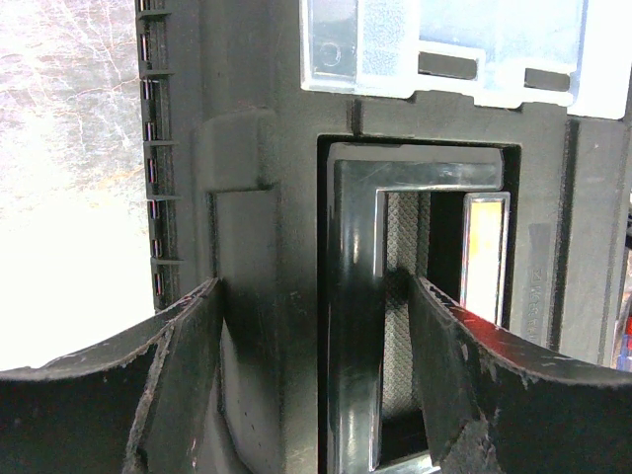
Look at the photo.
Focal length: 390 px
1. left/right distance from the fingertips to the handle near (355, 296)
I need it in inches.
Close to 0.5 inches right.
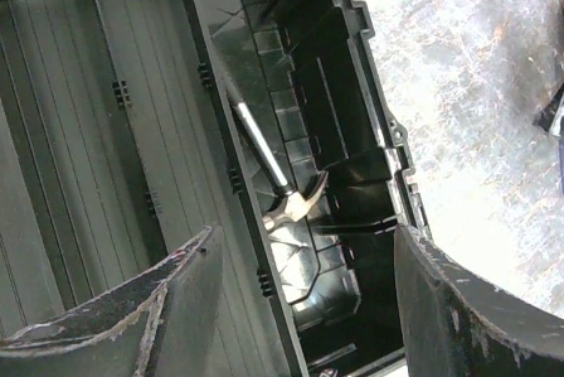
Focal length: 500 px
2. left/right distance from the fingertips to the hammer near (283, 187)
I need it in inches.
Close to 1.0 inches left.
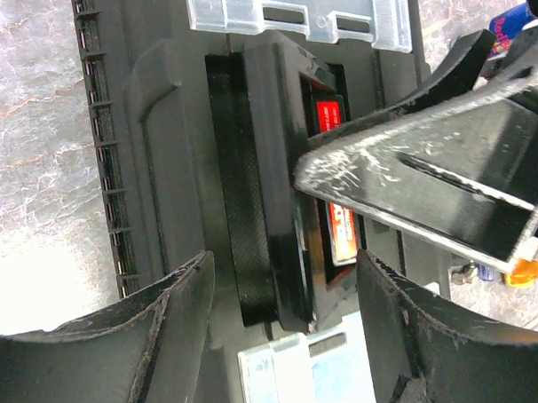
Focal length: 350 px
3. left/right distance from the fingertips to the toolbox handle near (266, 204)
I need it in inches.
Close to 0.3 inches left.
